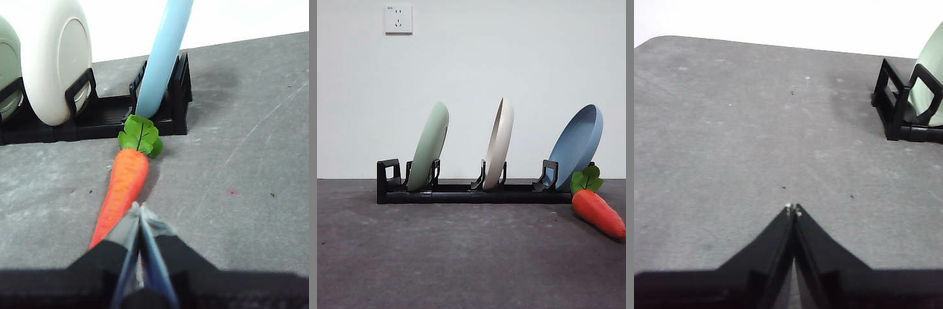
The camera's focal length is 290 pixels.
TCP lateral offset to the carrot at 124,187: Left 1.6 centimeters.
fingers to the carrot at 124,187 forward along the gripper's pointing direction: 14.8 centimeters.
